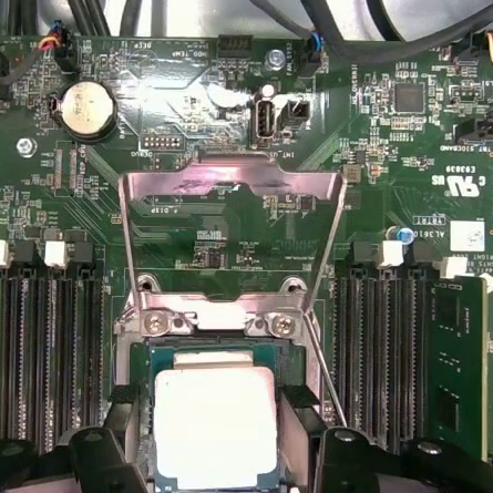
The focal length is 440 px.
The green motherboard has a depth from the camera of 169 mm.
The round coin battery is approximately 22 mm in width.
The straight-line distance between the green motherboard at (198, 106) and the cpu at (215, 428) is 117 mm.
